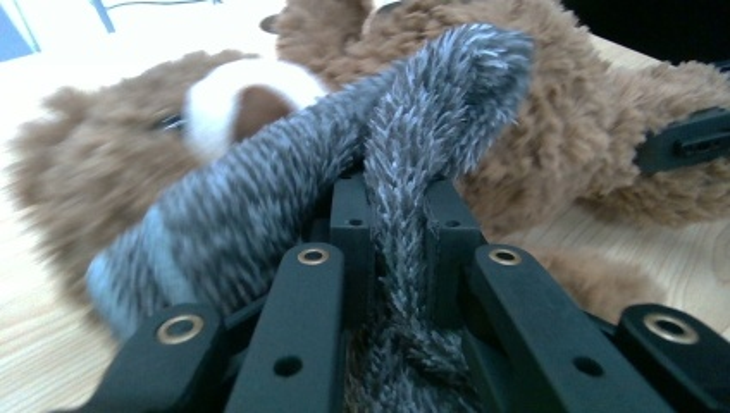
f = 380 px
Pixel 560,245 appears at a camera distance of 220 mm.
From the viewpoint of this photo, pixel 386,224 is 90 mm away.
The distance of pixel 379,160 from the cloth at 259,207 is about 32 mm.
